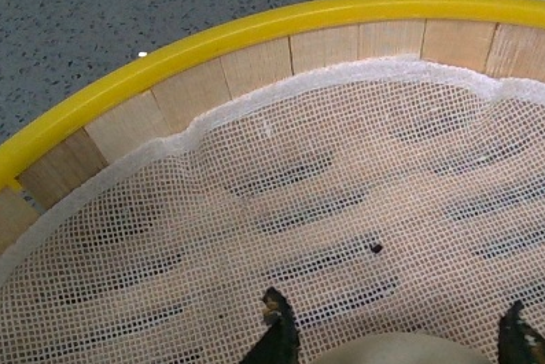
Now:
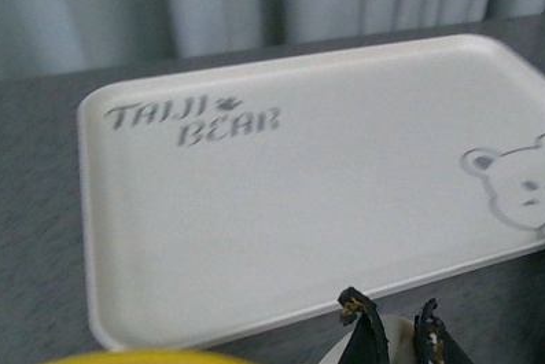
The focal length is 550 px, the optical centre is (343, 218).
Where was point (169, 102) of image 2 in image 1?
out of view
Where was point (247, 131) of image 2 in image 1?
out of view
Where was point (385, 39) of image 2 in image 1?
out of view
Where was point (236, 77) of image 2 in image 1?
out of view
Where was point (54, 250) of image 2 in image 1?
out of view
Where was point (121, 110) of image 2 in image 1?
out of view
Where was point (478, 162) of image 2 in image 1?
out of view
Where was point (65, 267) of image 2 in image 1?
out of view
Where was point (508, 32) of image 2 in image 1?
out of view
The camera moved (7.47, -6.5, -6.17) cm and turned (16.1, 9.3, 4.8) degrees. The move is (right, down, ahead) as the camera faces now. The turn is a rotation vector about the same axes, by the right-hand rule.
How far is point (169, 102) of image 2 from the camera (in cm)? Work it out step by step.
In image 1: out of view, so can't triangulate
Estimated depth ≈ 45.4 cm
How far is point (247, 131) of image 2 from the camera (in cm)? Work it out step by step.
In image 1: out of view, so can't triangulate
Estimated depth ≈ 42.5 cm
